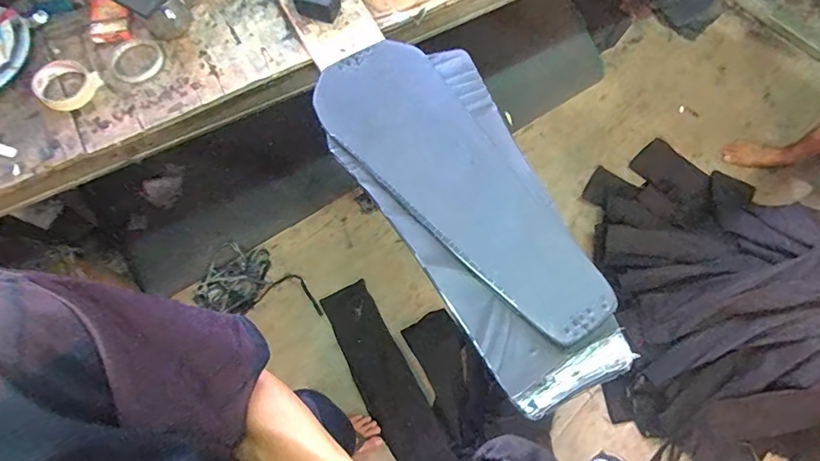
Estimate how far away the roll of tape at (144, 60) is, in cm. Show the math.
Edges: (109, 60), (165, 60)
Physical span ≈ 9.4 cm
Span in the image = 165 - 109 = 56 px
Focal length ≈ 470 px
Depth = focal length * physical span / span in the image = 470 * 9.4 / 56 = 78.9 cm
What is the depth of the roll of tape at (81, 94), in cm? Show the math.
Edges: (30, 84), (104, 84)
Physical span ≈ 11.8 cm
Span in the image = 104 - 30 = 74 px
Depth = focal length * physical span / span in the image = 470 * 11.8 / 74 = 74.9 cm
